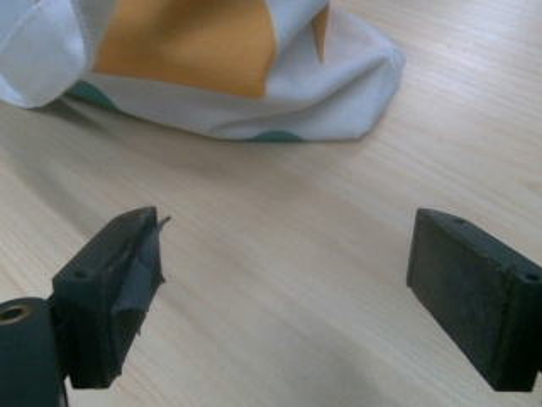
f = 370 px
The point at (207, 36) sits 13.9 centimetres from the camera.
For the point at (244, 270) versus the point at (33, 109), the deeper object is the point at (33, 109).
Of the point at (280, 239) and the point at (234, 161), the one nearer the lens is the point at (280, 239).
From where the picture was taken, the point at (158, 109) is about 17.9 centimetres away.
